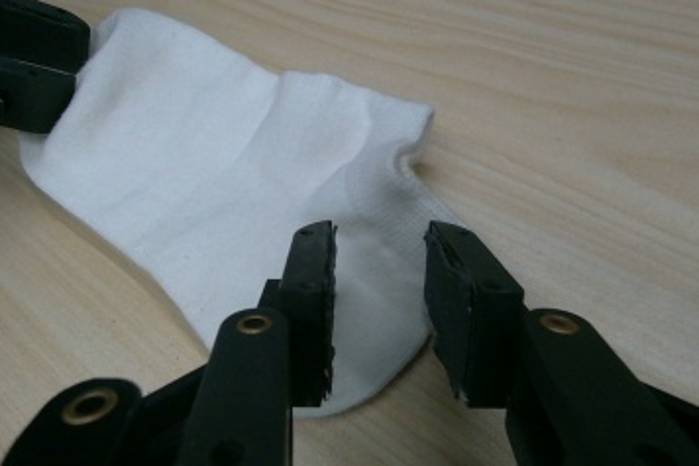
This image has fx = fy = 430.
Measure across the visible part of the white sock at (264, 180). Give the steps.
Real span ≈ 7.6 cm
Opposite edges: (173, 300), (340, 81)
Apparent span = sqrt((340 - 173)^2 + (300 - 81)^2) = 275 px
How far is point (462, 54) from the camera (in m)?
0.156
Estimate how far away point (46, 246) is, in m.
0.149
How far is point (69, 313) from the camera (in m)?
0.134
